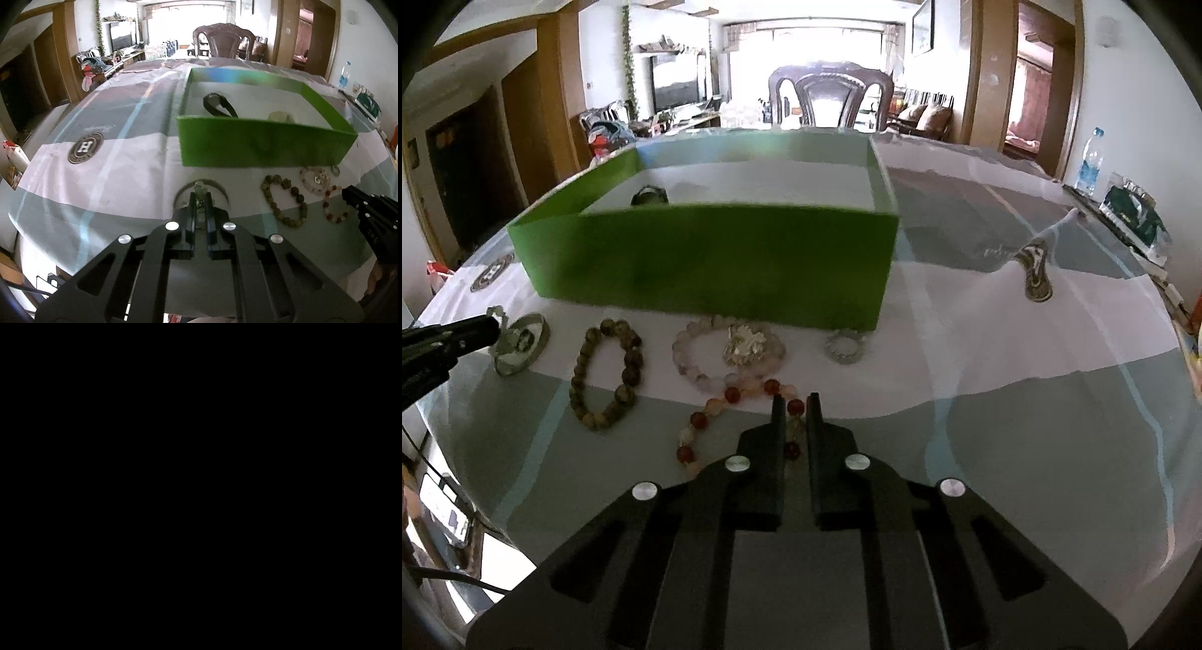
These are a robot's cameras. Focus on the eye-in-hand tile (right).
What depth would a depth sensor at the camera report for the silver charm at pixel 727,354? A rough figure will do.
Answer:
16 cm
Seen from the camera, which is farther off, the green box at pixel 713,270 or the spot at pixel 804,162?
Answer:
the spot at pixel 804,162
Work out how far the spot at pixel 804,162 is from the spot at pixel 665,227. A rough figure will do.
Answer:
21 cm
